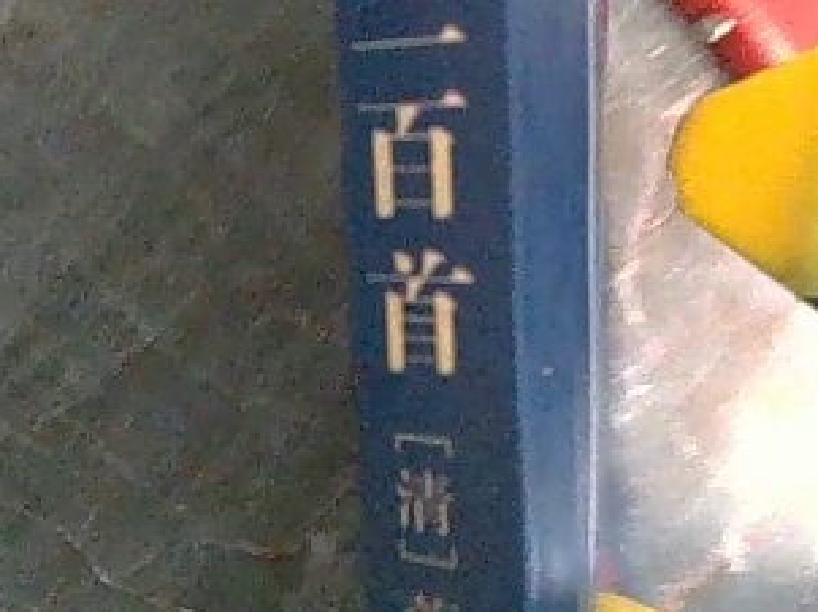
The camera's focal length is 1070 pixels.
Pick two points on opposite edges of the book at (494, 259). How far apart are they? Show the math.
Real size ≈ 1.2 cm
Opposite edges: (353, 259), (597, 259)
Size in pixels = 597 − 353 = 244 px
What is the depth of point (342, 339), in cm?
16.0
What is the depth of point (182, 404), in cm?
14.2
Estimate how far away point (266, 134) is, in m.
0.15
